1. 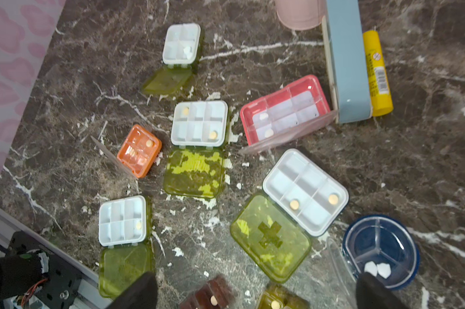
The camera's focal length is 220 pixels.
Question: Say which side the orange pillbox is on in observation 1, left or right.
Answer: left

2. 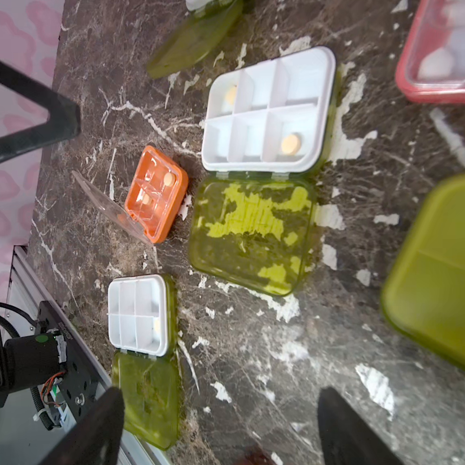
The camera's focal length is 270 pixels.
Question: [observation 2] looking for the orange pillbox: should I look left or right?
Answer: left

